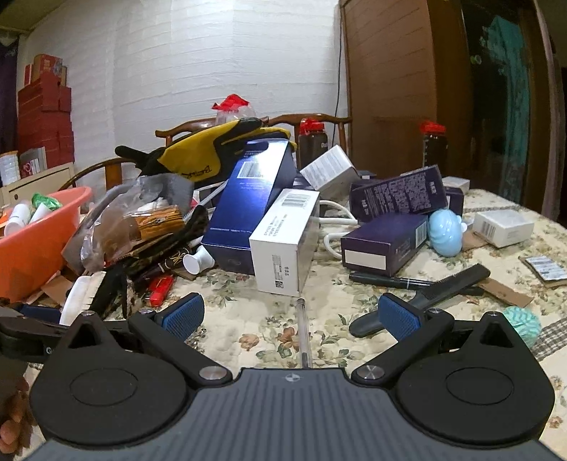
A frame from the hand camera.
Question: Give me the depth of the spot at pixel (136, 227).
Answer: Somewhere near 261 millimetres.

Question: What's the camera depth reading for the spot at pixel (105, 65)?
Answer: I'd estimate 1184 millimetres.

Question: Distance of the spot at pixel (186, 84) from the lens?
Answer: Close to 1286 millimetres.

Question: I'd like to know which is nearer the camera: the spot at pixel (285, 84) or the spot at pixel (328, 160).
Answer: The spot at pixel (328, 160), it seems.

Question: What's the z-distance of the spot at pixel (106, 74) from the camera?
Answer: Maybe 1208 millimetres.

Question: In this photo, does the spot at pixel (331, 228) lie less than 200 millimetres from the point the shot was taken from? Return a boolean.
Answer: False

